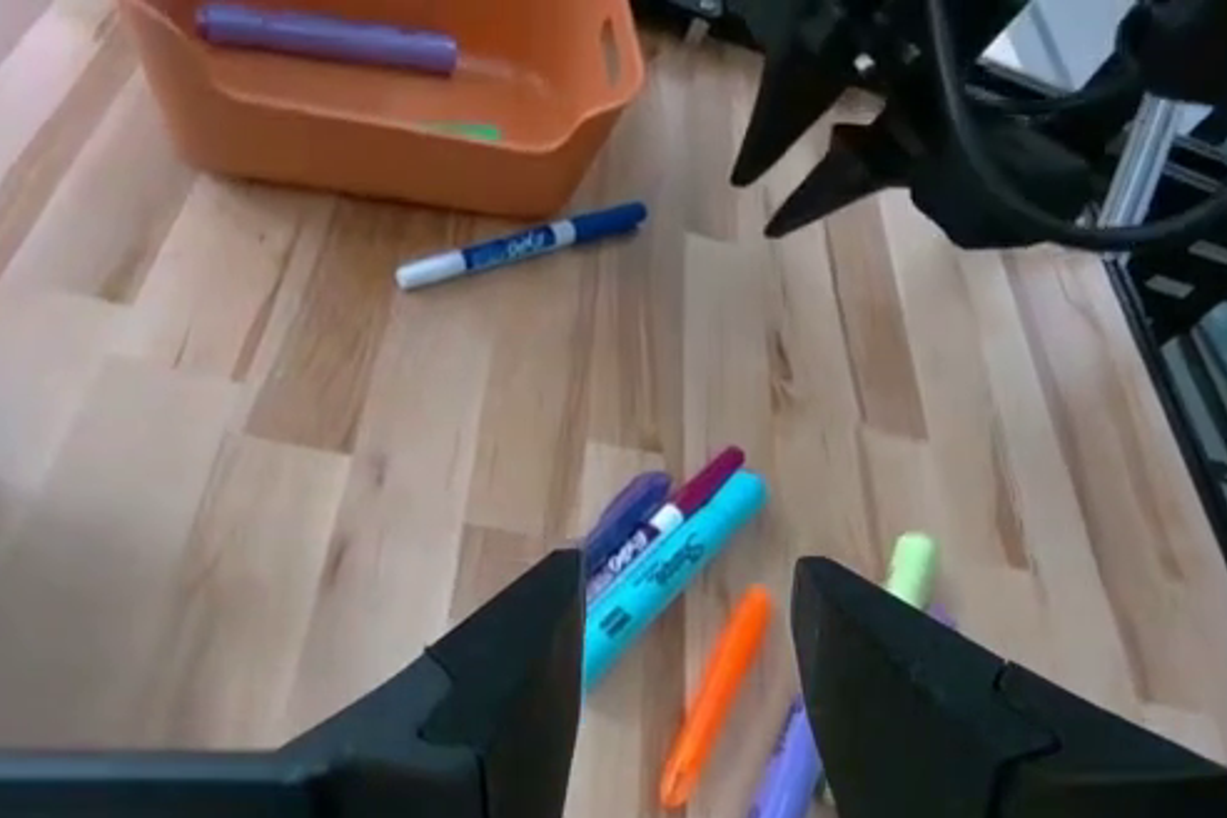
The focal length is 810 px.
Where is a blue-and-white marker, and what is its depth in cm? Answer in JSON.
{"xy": [607, 223], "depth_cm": 40.0}
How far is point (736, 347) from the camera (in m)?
0.397
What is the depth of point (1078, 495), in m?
0.424
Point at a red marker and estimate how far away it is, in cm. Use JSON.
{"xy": [702, 487], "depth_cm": 33.0}
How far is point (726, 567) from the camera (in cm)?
32.7
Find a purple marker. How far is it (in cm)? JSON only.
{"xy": [367, 38], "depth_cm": 40.1}
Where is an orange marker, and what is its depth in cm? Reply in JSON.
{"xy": [734, 652], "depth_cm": 29.9}
